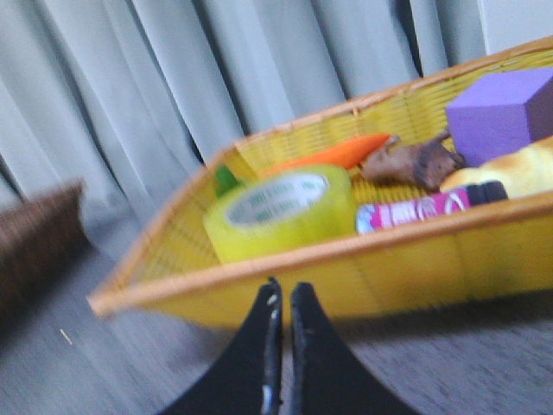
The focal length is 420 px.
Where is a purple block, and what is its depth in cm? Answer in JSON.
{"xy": [504, 112], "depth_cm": 30.6}
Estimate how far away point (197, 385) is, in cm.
7.0
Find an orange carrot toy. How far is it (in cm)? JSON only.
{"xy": [346, 155], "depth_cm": 40.0}
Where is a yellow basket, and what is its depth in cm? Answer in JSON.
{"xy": [488, 251], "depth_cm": 18.7}
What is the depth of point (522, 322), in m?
0.21
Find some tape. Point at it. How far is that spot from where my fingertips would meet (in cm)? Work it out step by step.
Where the fingertips would meet: at (282, 313), depth ≈ 11.7 cm
Tape: at (289, 205), depth ≈ 35.7 cm
Ahead = object depth − fingertip depth = 35.7 − 11.7 = 24.0 cm
Right of the fingertips ≈ 0.7 cm
Down from the fingertips ≈ -2.6 cm
Distance = √(ahead² + right² + down²) = √(24.0² + 0.7² + (-2.6)²) = 24.2 cm
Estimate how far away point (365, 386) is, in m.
0.07
